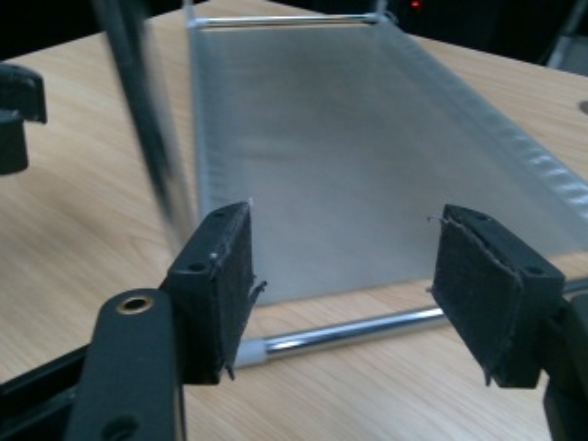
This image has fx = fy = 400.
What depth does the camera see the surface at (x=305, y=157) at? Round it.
31 centimeters or so.
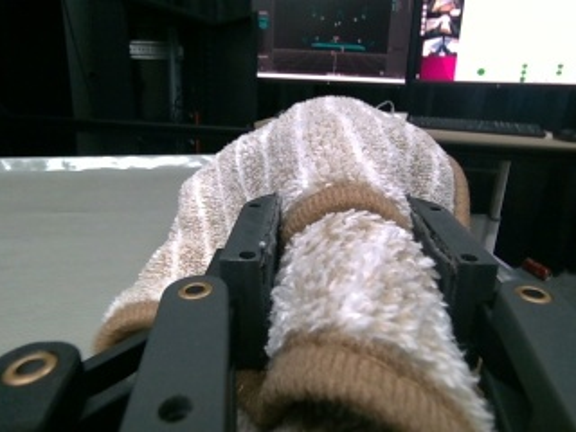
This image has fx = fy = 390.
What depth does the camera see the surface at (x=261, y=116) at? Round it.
156 centimeters or so.
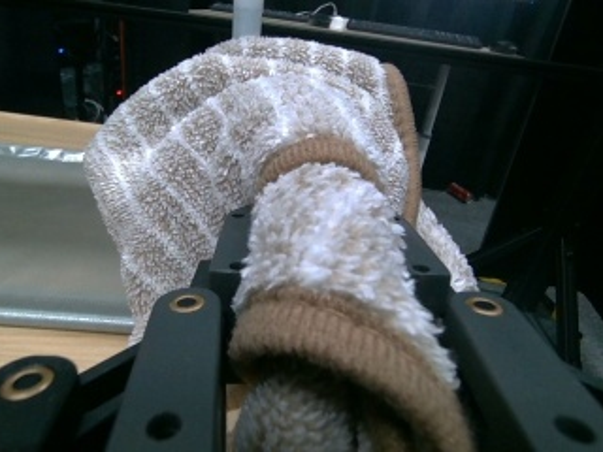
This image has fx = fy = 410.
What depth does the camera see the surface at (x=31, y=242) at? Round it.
30 centimeters or so.
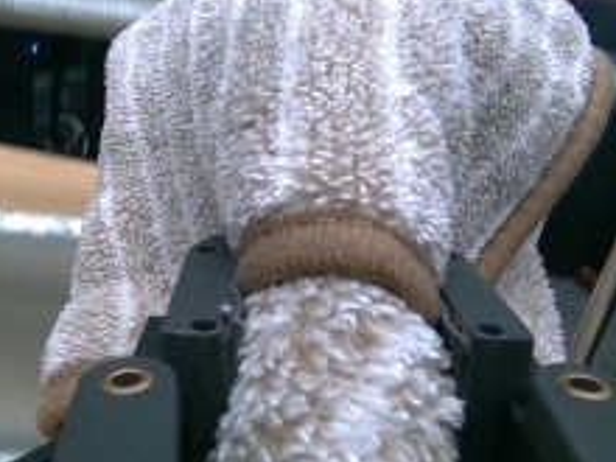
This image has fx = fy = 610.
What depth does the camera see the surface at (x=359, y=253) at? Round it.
8 centimeters or so.
